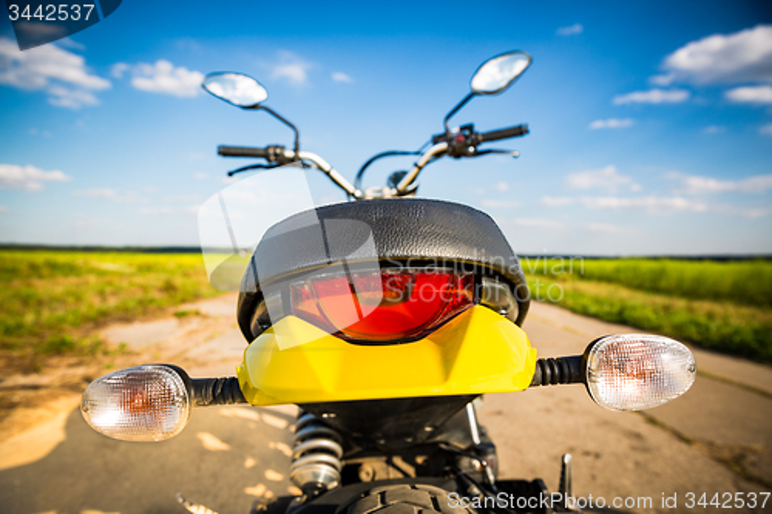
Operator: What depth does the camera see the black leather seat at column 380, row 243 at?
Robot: Approximately 358 millimeters.
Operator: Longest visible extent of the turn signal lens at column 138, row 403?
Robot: Approximately 90 millimeters.
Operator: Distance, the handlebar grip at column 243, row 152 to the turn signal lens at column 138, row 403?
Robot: Approximately 609 millimeters.
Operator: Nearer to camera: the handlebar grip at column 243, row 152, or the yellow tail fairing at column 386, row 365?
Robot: The yellow tail fairing.
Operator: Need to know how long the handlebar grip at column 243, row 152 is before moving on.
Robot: Approximately 101 millimeters.
